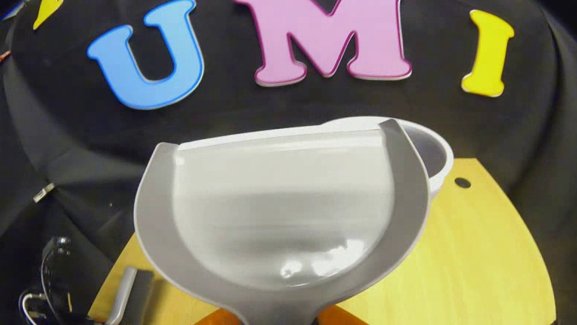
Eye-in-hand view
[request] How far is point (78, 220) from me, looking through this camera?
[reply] about 0.621 m
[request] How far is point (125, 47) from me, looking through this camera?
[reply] about 0.400 m
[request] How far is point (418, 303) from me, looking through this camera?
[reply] about 0.297 m
